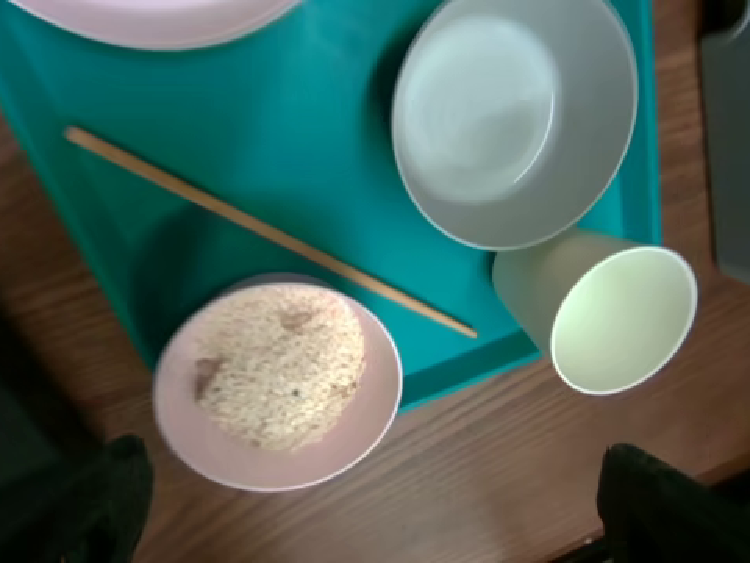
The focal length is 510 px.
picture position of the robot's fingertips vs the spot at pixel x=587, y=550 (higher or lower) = higher
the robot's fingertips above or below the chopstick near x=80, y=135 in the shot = below
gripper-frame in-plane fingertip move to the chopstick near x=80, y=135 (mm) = 134 to the left, 32 up
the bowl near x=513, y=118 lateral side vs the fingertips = right
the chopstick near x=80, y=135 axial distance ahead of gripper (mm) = 162
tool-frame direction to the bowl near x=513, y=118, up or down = up
